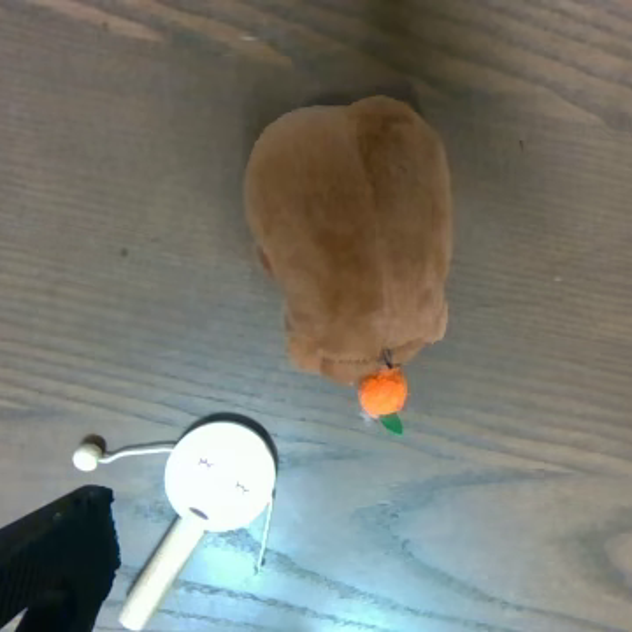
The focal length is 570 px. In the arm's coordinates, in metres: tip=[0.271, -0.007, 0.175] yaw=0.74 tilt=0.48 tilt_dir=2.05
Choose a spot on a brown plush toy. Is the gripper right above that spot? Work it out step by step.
Brown plush toy: pixel (350, 237)
Where the gripper would land: (327, 389)
Error right in the picture ≈ 0.004 m
Error up in the picture ≈ 0.062 m
Picture right, in the arm's axes = (cos(yaw), sin(yaw)) = (cos(0.74), sin(0.74)) = (0.738, 0.674)
Picture up, in the arm's axes = (-sin(yaw), cos(yaw)) = (-0.674, 0.738)
Move = error right × picture right + error up × picture up = 0.004 × (0.738, 0.674) + 0.062 × (-0.674, 0.738) = (-0.039, 0.048) m
Target = tip + move = (0.271, -0.007) + (-0.039, 0.048) = (0.232, 0.041) m
Length of the move = √((-0.039)² + 0.048²) = 0.062 m
Lined up (within 0.02 m)? 0.062 ≥ 0.02, so no
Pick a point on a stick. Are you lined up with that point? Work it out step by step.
Stick: pixel (218, 474)
Where the gripper would land: (327, 389)
Error right in the picture ≈ -0.051 m
Error up in the picture ≈ -0.039 m
Picture right, in the arm's axes = (cos(yaw), sin(yaw)) = (cos(0.74), sin(0.74)) = (0.738, 0.674)
Picture up, in the arm's axes = (-sin(yaw), cos(yaw)) = (-0.674, 0.738)
Move = error right × picture right + error up × picture up = -0.051 × (0.738, 0.674) + (-0.039) × (-0.674, 0.738) = (-0.011, -0.063) m
Target = tip + move = (0.271, -0.007) + (-0.011, -0.063) = (0.260, -0.070) m
Length of the move = √((-0.011)² + (-0.063)²) = 0.064 m
Lined up (within 0.02 m)? 0.064 ≥ 0.02, so no
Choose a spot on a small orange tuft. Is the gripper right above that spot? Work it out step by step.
Small orange tuft: pixel (381, 394)
Where the gripper would land: (327, 389)
Error right in the picture ≈ 0.021 m
Error up in the picture ≈ 0.004 m
Picture right, in the arm's axes = (cos(yaw), sin(yaw)) = (cos(0.74), sin(0.74)) = (0.738, 0.674)
Picture up, in the arm's axes = (-sin(yaw), cos(yaw)) = (-0.674, 0.738)
Move = error right × picture right + error up × picture up = 0.021 × (0.738, 0.674) + 0.004 × (-0.674, 0.738) = (0.013, 0.017) m
Target = tip + move = (0.271, -0.007) + (0.013, 0.017) = (0.284, 0.010) m
Length of the move = √(0.013² + 0.017²) = 0.021 m
Lined up (within 0.02 m)? 0.021 ≥ 0.02, so no
